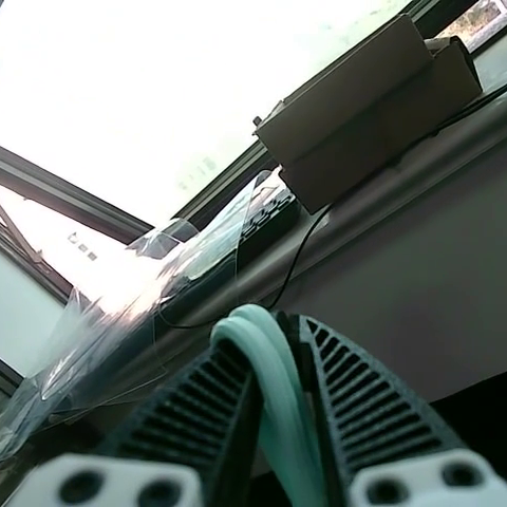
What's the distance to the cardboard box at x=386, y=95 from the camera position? 37.9 cm or so.
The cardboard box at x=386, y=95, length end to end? I'd guess 17.2 cm.
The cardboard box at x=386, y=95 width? Probably around 9.0 cm.
